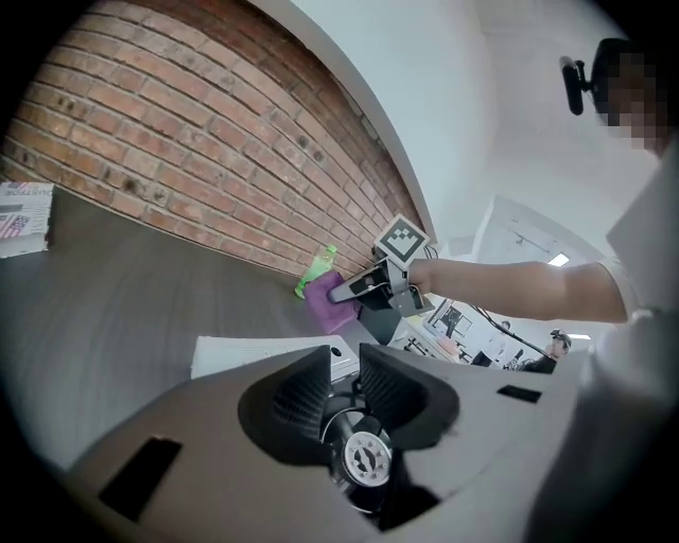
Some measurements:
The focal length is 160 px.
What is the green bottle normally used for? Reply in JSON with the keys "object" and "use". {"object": "green bottle", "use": "holding liquid"}
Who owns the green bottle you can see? I can't tell from the photo.
Of pixel x=225, y=356 and pixel x=431, y=352, which one is farther from the camera? pixel x=431, y=352
Checking: how far is the point at pixel x=264, y=349 from my camera right now in inches? Round it. 7 in
Camera distance of pixel x=389, y=293 in inches? Round it. 11 in
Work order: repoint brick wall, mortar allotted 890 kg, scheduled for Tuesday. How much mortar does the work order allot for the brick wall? The work order allots 890 kg of mortar.
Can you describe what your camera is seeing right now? Beyond my black gripper fingers, a person's arm reaches in with a second gripper device carrying a square black-and-white marker, next to a purple item and a green bottle on a dark surface by a brick wall.
